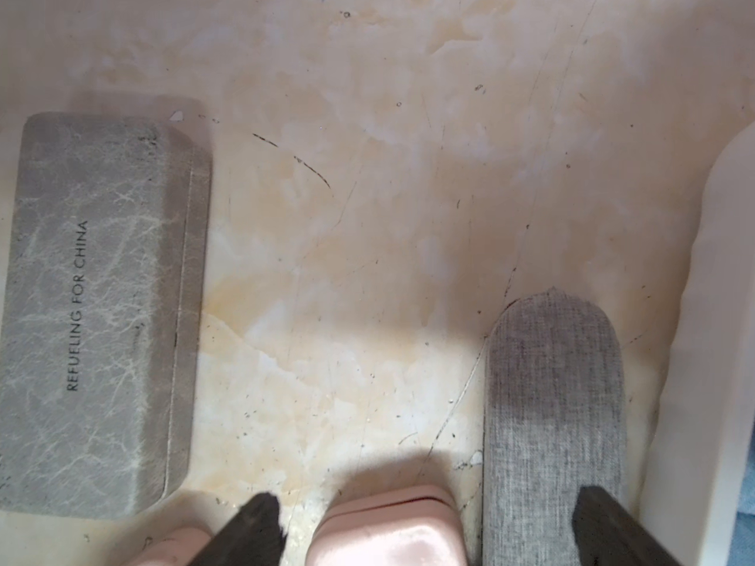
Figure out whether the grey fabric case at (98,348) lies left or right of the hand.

Left

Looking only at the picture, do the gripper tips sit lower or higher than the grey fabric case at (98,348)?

Lower

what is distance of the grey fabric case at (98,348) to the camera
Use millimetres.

167 mm

